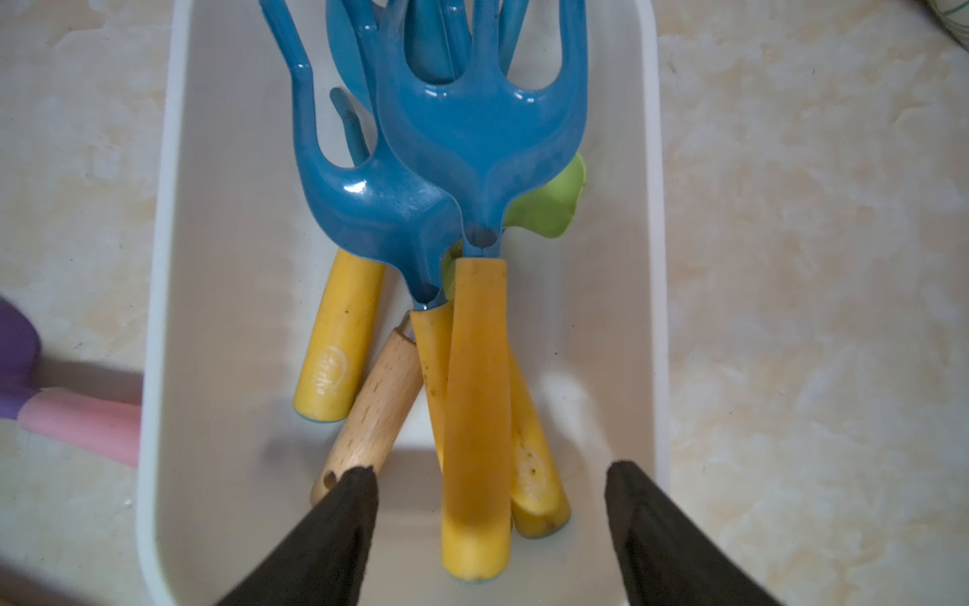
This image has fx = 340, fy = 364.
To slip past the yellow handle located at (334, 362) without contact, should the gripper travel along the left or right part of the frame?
Right.
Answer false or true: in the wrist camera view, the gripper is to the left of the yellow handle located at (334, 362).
False.
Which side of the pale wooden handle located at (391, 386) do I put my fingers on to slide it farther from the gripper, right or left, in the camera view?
Right.
